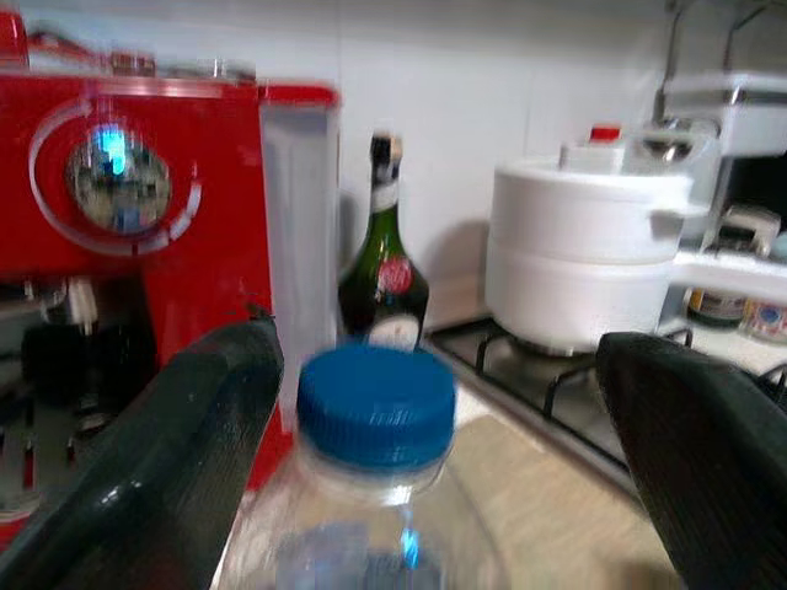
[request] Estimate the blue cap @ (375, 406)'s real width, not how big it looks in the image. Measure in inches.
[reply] 1.1 in
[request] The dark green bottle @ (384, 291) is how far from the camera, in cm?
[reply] 47.3 cm
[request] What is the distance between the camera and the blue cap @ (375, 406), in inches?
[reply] 3.3 in
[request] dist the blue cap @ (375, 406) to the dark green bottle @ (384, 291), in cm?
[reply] 38.9 cm
